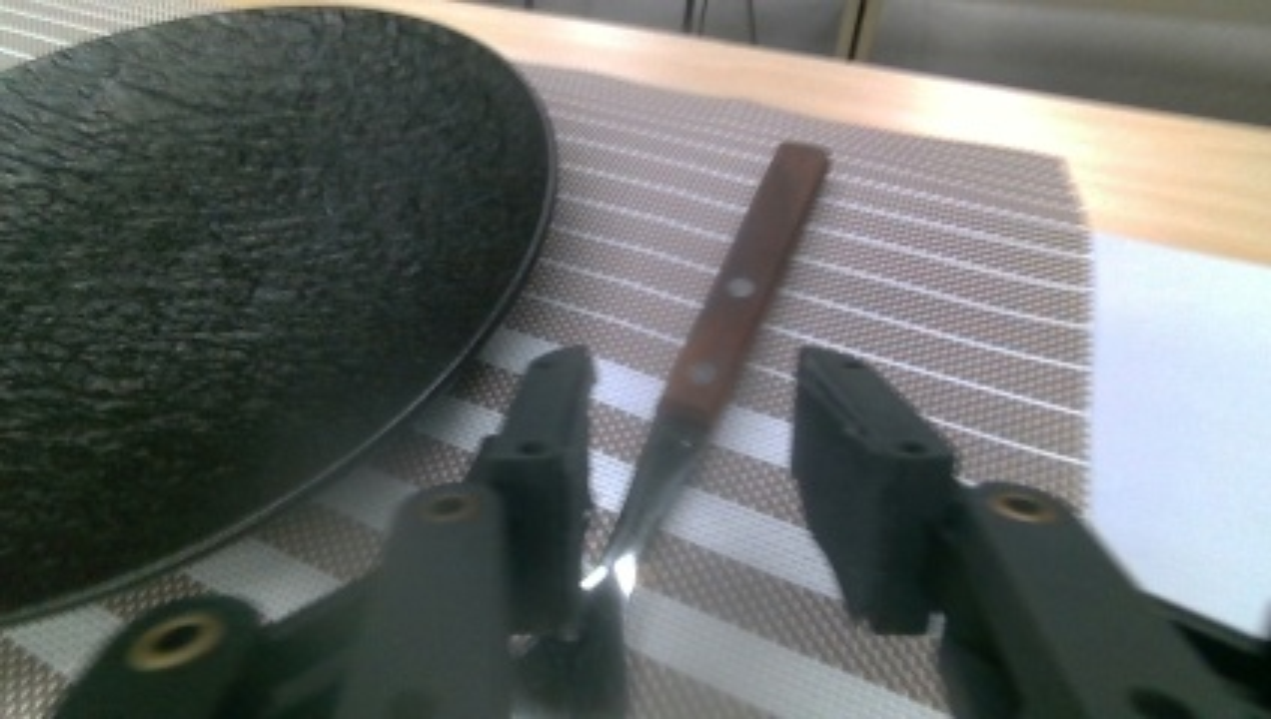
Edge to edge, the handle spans 1.4 cm.
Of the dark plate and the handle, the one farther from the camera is the dark plate.
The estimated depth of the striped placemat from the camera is 16.3 cm.
